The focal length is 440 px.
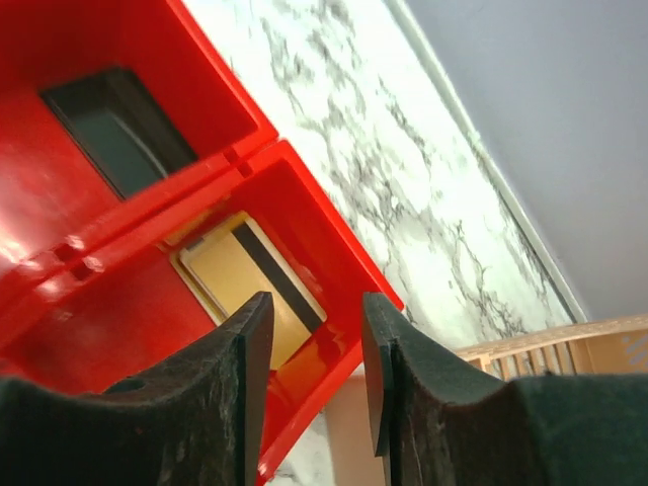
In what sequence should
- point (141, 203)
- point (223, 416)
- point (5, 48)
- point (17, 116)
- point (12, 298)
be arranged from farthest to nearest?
point (17, 116)
point (5, 48)
point (141, 203)
point (12, 298)
point (223, 416)

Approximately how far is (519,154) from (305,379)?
380 millimetres

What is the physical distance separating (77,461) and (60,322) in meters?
0.22

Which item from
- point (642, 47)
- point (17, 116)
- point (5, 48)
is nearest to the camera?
point (5, 48)

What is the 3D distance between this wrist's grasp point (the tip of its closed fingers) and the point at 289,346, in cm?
14.0

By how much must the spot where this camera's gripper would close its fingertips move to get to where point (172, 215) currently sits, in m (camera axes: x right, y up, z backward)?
(-0.066, 0.032, -0.049)

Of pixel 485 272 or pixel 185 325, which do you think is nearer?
pixel 185 325

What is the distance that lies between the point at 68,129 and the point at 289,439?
0.698ft

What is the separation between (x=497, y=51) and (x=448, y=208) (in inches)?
7.01

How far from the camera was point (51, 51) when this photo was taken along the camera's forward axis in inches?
9.40

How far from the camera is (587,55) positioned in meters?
0.39

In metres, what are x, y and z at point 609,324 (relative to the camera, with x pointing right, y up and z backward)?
(0.243, -0.069, -0.362)

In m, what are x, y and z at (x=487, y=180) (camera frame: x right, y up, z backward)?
(0.179, 0.068, -0.472)

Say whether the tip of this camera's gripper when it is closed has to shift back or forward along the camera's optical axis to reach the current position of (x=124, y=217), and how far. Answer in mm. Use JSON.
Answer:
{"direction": "forward", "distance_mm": 39}

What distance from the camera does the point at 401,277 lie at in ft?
1.20

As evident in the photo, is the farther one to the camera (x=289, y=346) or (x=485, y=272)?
(x=485, y=272)

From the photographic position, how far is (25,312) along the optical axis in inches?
6.53

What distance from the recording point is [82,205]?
0.826 ft

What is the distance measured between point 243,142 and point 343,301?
0.370 feet

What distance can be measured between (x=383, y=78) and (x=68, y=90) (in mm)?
277

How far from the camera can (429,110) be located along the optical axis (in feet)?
1.49

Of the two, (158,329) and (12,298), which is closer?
(12,298)

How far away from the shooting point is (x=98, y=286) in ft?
0.79

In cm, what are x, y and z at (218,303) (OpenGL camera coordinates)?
(-6.3, -3.6, -26.6)

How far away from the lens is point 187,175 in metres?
0.21

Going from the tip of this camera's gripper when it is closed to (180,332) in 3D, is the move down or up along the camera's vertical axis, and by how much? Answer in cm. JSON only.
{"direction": "down", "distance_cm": 3.3}

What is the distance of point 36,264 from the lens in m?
0.17
